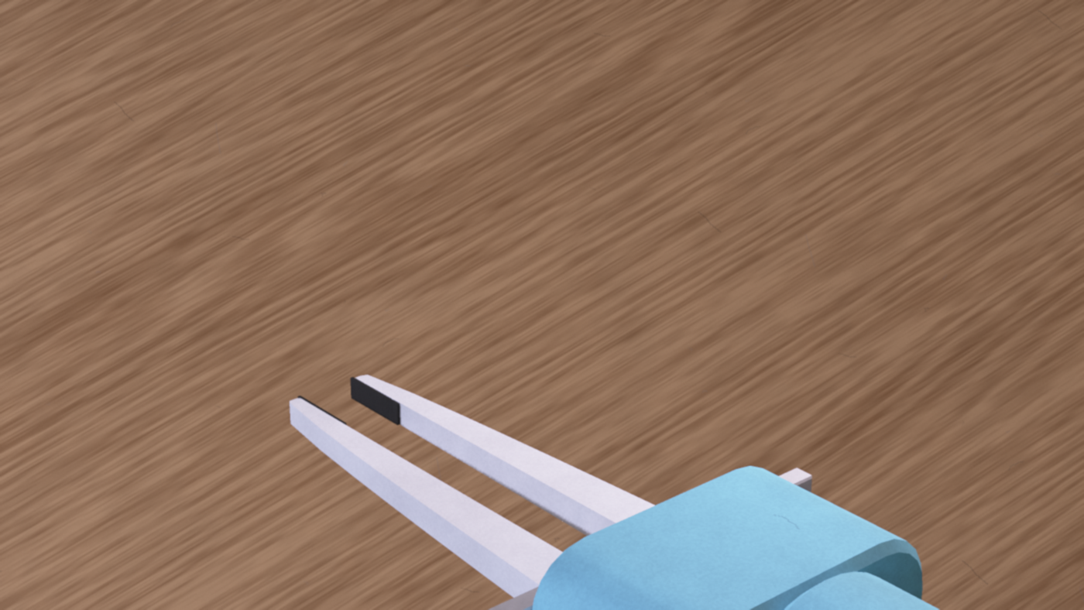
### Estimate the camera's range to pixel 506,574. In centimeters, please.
48.0

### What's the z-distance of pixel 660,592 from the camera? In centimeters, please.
43.0

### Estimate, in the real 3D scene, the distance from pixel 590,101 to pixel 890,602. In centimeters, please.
137.0

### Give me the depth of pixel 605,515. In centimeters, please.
49.8

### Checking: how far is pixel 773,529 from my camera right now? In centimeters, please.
45.2

